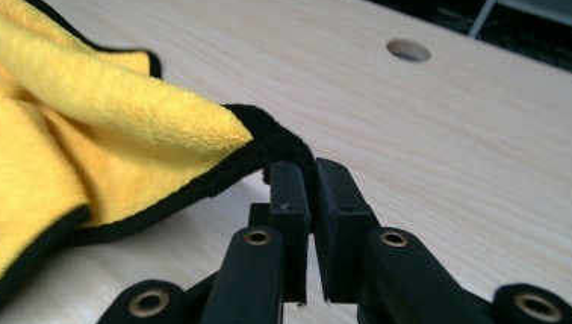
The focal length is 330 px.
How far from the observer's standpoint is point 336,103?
0.293 meters

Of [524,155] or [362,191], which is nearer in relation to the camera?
[362,191]

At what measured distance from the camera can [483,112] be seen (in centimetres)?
30.5

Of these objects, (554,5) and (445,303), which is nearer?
(445,303)

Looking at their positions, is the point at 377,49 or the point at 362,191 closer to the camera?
the point at 362,191

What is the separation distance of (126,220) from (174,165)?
0.178 ft

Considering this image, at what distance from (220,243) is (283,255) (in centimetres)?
14.0

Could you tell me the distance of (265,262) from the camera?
6.1 centimetres

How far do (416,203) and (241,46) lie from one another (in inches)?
9.09

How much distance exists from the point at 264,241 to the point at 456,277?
0.177m

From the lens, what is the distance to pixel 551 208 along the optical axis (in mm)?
241

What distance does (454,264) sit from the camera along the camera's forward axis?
206mm

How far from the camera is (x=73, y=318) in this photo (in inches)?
6.39

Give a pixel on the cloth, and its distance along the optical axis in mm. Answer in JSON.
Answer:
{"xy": [65, 130], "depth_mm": 226}

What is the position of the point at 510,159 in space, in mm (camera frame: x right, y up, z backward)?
(180, 2, -269)

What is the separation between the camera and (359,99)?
301mm

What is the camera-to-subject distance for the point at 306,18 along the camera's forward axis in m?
0.392

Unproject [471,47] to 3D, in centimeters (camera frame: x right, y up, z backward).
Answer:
(21.3, 13.2, -38.4)
